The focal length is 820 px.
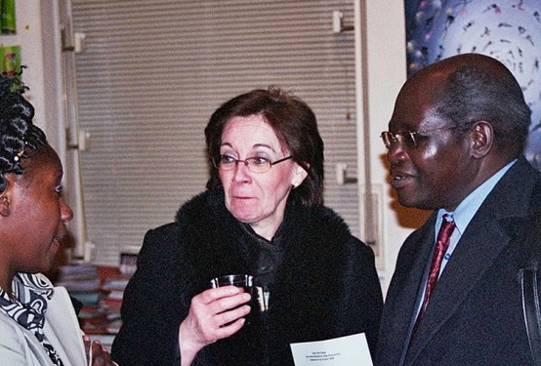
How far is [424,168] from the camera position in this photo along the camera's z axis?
6.99ft

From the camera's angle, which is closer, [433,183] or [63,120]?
[433,183]

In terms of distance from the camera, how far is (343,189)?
438cm

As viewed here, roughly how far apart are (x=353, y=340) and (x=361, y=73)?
7.69ft

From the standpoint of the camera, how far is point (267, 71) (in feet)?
14.7

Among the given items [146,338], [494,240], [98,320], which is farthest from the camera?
[98,320]

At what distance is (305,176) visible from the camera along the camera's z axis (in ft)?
9.06

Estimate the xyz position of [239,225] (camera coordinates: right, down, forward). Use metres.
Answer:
(-0.10, 0.14, 2.66)

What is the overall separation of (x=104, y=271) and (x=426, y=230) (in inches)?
112

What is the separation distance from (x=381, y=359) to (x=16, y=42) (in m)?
3.17

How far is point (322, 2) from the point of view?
4347mm

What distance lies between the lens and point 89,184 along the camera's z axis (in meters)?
4.84

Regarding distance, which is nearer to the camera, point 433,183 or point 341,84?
point 433,183

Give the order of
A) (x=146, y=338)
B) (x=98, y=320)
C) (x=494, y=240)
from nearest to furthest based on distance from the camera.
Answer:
(x=494, y=240) < (x=146, y=338) < (x=98, y=320)

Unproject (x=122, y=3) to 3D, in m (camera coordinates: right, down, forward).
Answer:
(-0.85, -1.03, 4.66)

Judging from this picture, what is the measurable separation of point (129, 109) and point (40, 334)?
3.06 metres

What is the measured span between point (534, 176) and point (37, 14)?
128 inches

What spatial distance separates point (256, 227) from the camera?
2695mm

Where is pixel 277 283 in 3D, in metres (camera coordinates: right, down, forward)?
(0.02, 0.32, 2.60)

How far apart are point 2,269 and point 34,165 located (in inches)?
9.1

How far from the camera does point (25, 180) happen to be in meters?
1.73

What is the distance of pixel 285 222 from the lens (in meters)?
2.73

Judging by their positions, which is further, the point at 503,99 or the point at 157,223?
the point at 157,223
